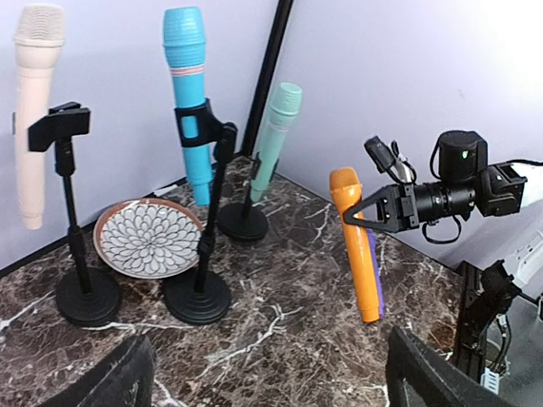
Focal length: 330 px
right shift needed to reach the stand at (87, 295)?
1) Yes 2) No
Answer: 2
gripper to the microphone at (38, 38) move?? left right up down fwd back
1) 186 mm right, 109 mm up and 171 mm forward 2) 186 mm right, 109 mm down and 171 mm forward 3) 186 mm left, 109 mm down and 171 mm forward 4) 186 mm left, 109 mm up and 171 mm forward
Answer: 4
What's the approach-axis offset to the stand at (87, 295) from the fingertips?
1) 258 mm 2) 142 mm 3) 78 mm 4) 467 mm
Answer: 1
